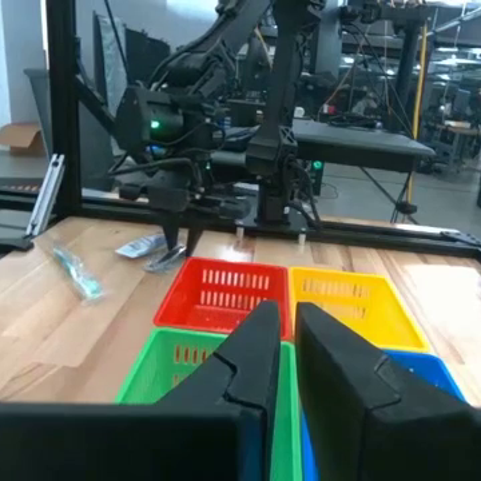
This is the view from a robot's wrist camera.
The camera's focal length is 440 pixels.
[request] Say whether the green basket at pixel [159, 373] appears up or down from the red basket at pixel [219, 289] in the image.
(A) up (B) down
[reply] B
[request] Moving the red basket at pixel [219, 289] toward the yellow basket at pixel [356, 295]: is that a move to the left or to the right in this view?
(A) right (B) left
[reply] A
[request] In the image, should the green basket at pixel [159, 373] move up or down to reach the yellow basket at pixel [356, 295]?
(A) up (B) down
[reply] A
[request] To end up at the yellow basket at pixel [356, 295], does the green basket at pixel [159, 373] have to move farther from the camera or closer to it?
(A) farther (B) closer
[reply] A
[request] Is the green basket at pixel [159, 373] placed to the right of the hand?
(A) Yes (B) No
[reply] B
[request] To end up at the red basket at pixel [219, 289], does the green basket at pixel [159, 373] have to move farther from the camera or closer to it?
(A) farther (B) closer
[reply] A
